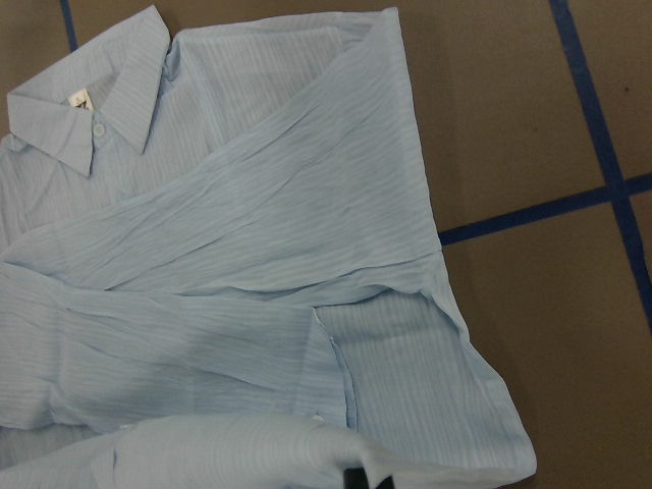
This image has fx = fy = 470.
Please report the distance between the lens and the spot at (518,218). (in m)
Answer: 0.310 m
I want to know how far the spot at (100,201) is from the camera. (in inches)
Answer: 17.5 in
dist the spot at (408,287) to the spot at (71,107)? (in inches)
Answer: 14.4 in
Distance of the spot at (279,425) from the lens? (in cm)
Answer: 19.5 cm
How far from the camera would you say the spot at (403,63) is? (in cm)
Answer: 32.1 cm
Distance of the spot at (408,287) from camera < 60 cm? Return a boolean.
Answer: True
